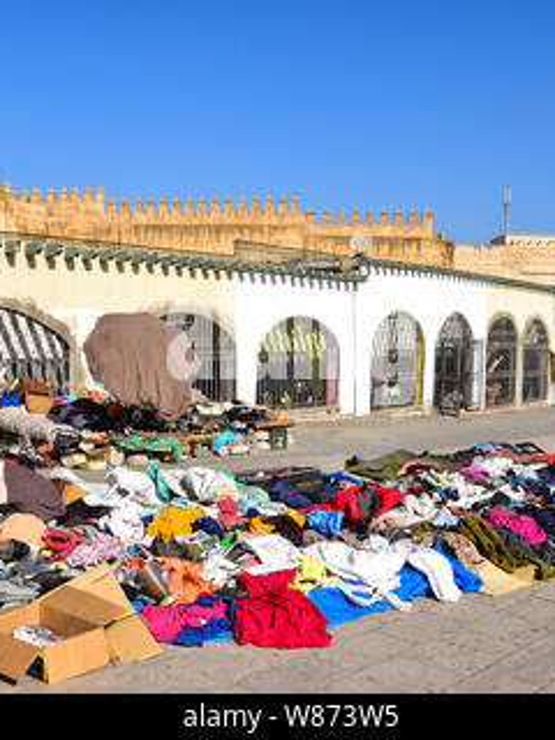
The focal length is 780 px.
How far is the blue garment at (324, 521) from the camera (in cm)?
754.9
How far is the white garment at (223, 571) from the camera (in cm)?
628.9
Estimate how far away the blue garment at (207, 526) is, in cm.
716.0
